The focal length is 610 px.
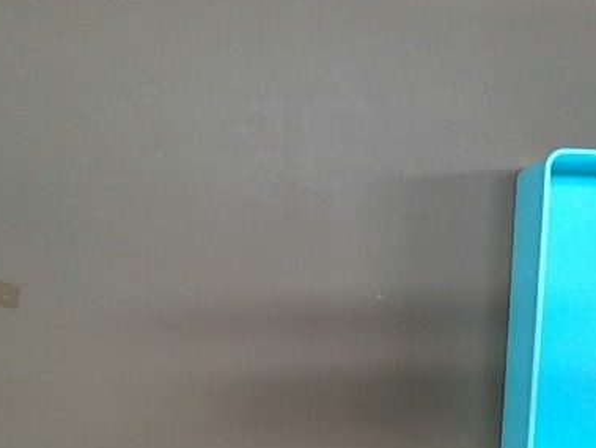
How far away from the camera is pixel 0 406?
1.931 ft

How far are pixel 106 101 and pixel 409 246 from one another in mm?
308

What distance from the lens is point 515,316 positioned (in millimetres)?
534

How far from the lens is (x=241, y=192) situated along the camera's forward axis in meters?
0.57

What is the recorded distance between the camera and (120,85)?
1.871ft

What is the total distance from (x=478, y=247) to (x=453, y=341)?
9.3 centimetres

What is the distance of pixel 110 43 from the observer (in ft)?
1.87

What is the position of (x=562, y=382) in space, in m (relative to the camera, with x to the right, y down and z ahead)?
(0.254, 0.153, 0.562)

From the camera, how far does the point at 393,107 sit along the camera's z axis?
560mm

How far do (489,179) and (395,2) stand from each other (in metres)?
0.18

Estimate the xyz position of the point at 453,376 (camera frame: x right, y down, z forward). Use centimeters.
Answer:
(14.9, 14.6, 56.8)

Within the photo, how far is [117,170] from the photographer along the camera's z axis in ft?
1.88

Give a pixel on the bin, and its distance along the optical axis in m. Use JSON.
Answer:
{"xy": [527, 351], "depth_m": 0.483}

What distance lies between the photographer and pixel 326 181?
0.56 m

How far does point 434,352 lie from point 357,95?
25.2 cm
